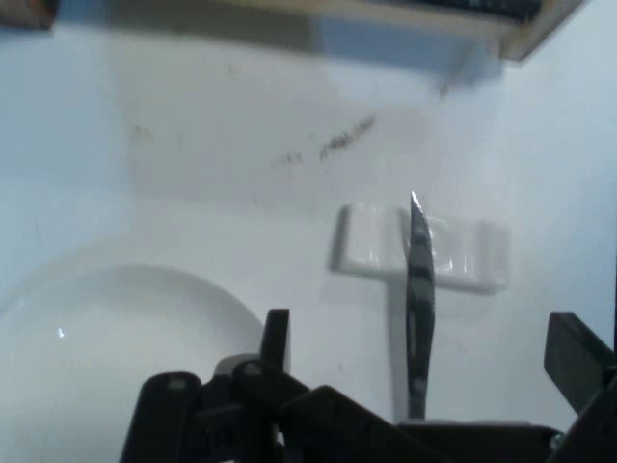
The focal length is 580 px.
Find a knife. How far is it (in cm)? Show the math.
Location: (418, 290)
Edge pixels: (406, 305), (434, 305)
Apparent size = 434 − 406 = 28 px
Actual size ≈ 1.6 cm
Distance = focal length × actual size ÷ apparent size = 580 × 1.6 ÷ 28 = 33.1 cm
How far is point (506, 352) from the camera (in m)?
0.352
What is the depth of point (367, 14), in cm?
35.1
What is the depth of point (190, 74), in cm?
36.6
